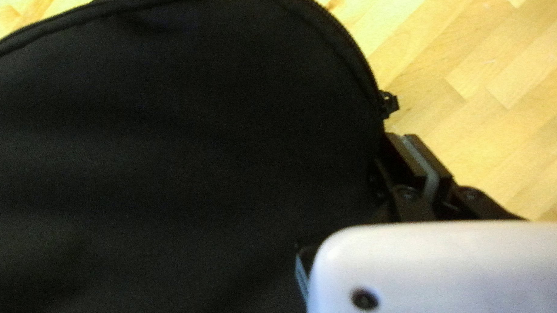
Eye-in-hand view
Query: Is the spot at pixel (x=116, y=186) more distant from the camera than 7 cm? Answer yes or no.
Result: Yes.
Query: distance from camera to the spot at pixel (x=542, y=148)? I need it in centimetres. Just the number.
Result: 26.1
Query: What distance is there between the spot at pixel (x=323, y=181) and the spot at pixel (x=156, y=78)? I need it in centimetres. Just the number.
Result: 9.3
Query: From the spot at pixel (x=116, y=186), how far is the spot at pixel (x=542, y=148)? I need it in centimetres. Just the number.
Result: 31.2
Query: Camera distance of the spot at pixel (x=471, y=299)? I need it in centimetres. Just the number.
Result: 6.6
